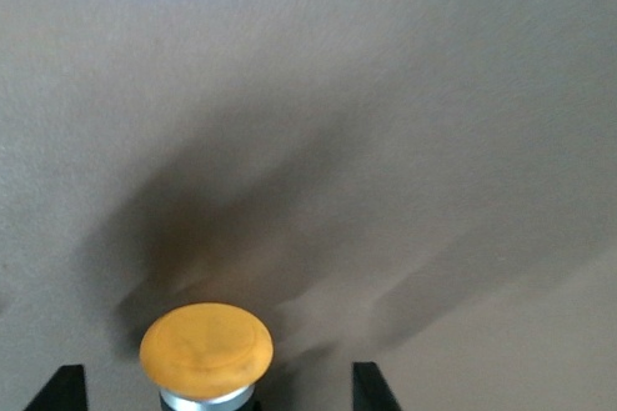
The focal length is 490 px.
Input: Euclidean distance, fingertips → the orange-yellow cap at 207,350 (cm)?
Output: 2.9 cm
